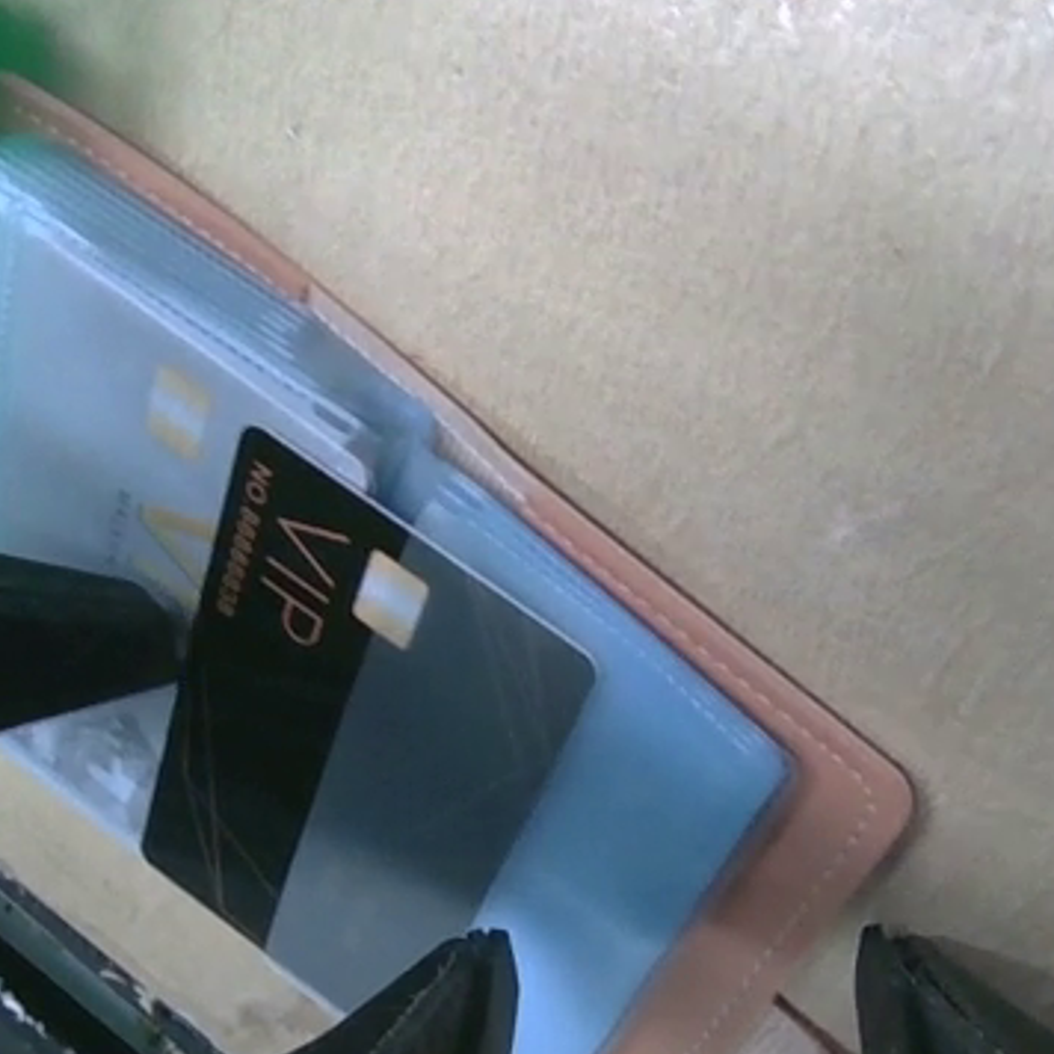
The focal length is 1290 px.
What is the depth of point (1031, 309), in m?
0.120
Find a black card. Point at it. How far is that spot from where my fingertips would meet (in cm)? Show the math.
Where the fingertips would meet: at (691, 912), depth ≈ 14.8 cm
Black card: at (383, 694), depth ≈ 16.7 cm
Ahead = object depth − fingertip depth = 16.7 − 14.8 = 1.9 cm
Right of the fingertips ≈ -4.0 cm
Down from the fingertips ≈ -2.5 cm
Straight-line distance = √(ahead² + right² + down²) = √(1.9² + (-4.0)² + (-2.5)²) = 5.1 cm
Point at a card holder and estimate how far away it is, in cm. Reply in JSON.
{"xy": [836, 815], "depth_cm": 15.1}
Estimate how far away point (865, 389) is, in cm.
13.1
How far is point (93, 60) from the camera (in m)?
0.175
